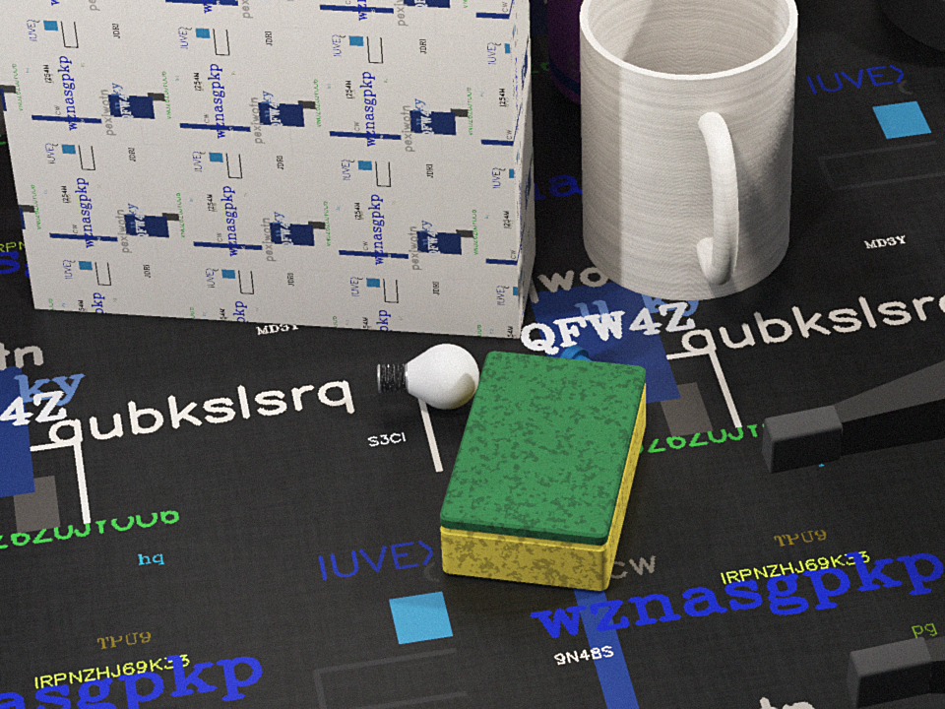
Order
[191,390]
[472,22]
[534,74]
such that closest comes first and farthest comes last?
[472,22] < [191,390] < [534,74]

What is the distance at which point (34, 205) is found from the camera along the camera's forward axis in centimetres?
131.8

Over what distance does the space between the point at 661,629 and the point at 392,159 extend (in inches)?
8.62

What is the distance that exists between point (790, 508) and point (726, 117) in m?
0.159

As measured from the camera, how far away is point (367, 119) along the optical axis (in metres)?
1.266

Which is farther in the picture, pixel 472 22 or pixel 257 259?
pixel 257 259

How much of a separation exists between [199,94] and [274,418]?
0.134 metres

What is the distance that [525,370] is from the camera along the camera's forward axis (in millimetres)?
1269

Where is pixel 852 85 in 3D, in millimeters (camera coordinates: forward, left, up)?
(1455, -171, 121)

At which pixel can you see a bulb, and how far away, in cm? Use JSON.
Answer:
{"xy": [435, 377], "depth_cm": 128.3}

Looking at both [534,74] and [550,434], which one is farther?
[534,74]

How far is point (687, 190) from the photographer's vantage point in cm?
130.8

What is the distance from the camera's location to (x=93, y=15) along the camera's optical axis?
1251 millimetres

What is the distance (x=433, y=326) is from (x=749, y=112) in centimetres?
15.7

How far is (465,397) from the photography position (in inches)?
50.71

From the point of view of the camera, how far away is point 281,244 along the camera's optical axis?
4.311 ft

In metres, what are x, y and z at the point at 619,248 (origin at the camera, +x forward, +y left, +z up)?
(1.342, -0.061, 0.044)

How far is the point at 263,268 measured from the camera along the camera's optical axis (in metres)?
1.324
